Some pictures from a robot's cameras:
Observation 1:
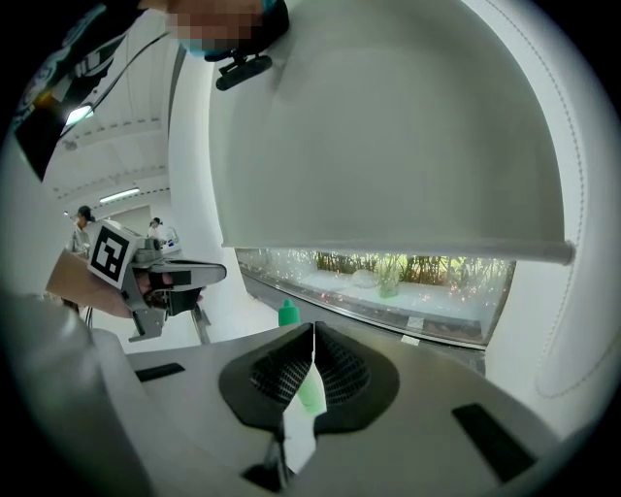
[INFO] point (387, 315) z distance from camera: 33.4 centimetres.
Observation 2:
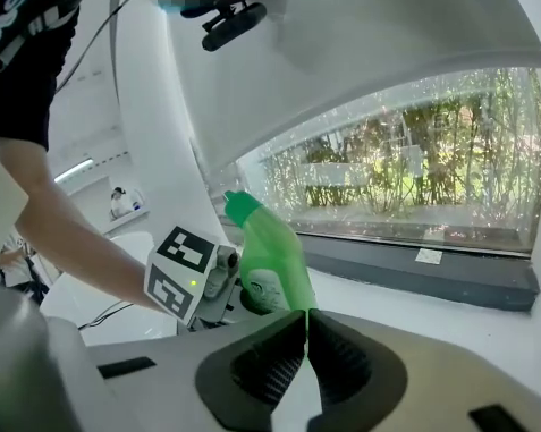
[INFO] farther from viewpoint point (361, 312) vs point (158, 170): Point (158, 170).
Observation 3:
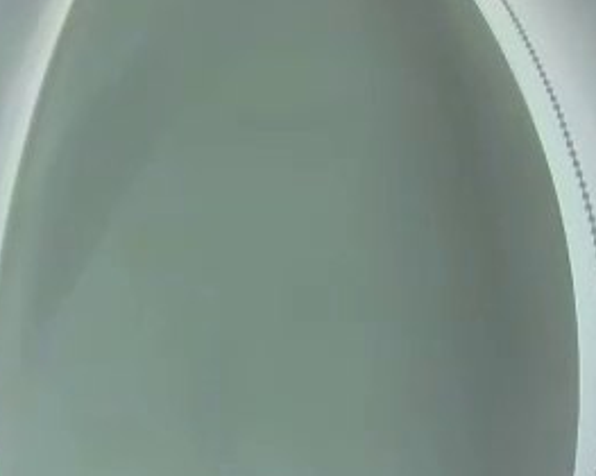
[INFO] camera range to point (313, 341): 27.1 centimetres.
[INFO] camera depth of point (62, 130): 55.7 centimetres.
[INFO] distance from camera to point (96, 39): 62.8 centimetres.
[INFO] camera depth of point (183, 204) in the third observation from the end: 48.1 centimetres.
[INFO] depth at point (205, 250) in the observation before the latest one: 19.6 centimetres.
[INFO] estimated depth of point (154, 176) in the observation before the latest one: 59.0 centimetres.
